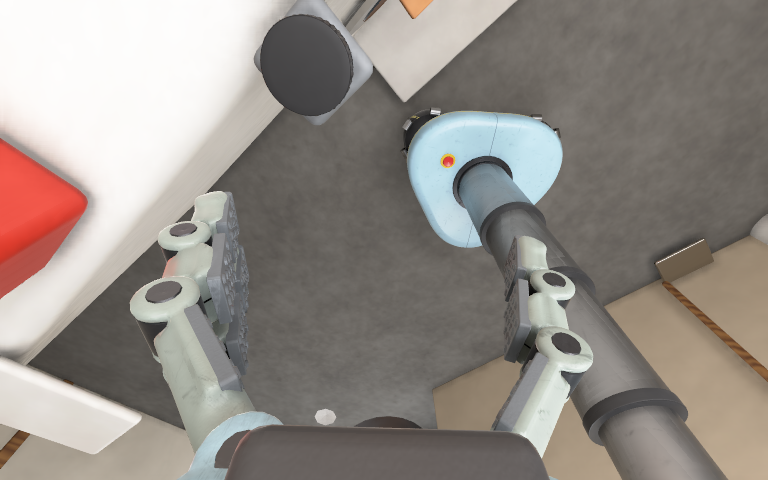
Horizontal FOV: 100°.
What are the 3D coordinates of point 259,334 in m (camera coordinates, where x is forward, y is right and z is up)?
(1.861, -0.712, -0.540)

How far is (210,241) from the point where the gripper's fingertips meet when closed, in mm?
67

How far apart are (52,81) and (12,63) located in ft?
0.10

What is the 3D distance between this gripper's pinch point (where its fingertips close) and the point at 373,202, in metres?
1.27

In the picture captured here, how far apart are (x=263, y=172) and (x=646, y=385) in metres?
1.31

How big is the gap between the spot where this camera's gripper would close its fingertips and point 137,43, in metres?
0.29

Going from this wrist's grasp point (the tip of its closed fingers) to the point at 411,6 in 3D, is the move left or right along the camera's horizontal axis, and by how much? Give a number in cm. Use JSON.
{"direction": "right", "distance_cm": 2.3}

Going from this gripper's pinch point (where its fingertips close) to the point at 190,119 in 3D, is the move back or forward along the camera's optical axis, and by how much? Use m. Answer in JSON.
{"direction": "forward", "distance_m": 0.166}

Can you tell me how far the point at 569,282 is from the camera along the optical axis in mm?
116

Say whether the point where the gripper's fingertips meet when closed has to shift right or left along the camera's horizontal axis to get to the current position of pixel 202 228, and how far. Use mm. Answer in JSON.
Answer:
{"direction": "left", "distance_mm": 56}

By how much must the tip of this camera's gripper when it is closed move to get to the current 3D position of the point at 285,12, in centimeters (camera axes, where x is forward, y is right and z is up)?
(12.5, -7.9, 19.1)

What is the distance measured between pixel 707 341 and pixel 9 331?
2.12 meters

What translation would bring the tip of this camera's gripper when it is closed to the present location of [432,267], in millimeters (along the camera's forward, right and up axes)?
(1459, 242, -134)

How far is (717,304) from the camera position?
4.671 feet

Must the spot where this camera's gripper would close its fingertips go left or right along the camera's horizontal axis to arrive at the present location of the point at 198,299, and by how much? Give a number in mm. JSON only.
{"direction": "left", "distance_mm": 45}

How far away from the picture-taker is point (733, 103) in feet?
3.93

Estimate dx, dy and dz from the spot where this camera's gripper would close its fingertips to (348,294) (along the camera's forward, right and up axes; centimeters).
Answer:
(155.2, -18.2, -28.2)

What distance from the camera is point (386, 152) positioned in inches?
50.64

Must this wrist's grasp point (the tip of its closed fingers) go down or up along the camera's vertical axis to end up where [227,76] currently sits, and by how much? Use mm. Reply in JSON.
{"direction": "up", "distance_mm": 149}

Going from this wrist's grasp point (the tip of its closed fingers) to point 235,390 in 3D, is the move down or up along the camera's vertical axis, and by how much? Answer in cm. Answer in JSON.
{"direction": "down", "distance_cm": 2.8}
